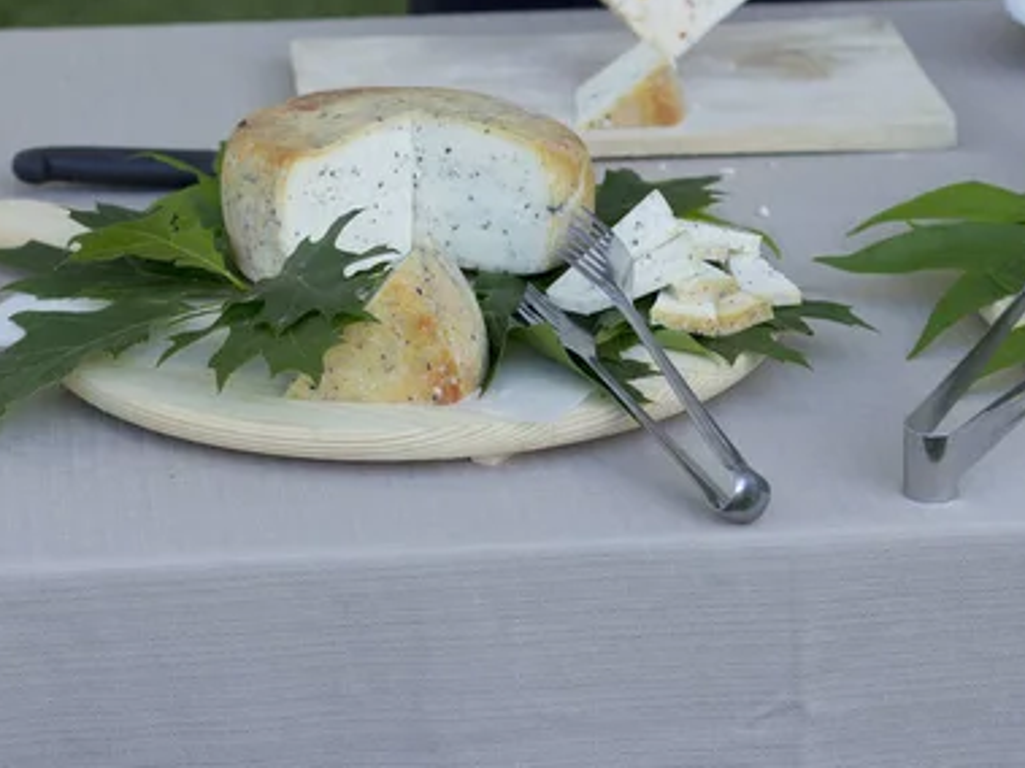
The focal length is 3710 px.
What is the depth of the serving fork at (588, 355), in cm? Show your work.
Edges: (523, 296), (727, 495)
True size ≈ 15.8 cm
Apparent size = √((727 − 523)² + (495 − 296)²) = 285 px
Distance = focal length × true size ÷ apparent size = 3710 × 15.8 ÷ 285 = 205.7 cm
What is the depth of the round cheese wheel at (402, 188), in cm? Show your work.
Edges: (220, 186), (594, 176)
True size ≈ 21.9 cm
Apparent size = √((594 − 220)² + (186 − 176)²) = 374 px
Distance = focal length × true size ÷ apparent size = 3710 × 21.9 ÷ 374 = 217.2 cm
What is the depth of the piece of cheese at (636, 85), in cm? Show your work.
Edges: (574, 98), (683, 99)
True size ≈ 7.5 cm
Apparent size = √((683 − 574)² + (99 − 98)²) = 109 px
Distance = focal length × true size ÷ apparent size = 3710 × 7.5 ÷ 109 = 255.3 cm
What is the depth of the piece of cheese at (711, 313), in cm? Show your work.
Edges: (649, 314), (774, 313)
True size ≈ 7.1 cm
Apparent size = √((774 − 649)² + (314 − 313)²) = 125 px
Distance = focal length × true size ÷ apparent size = 3710 × 7.1 ÷ 125 = 210.7 cm
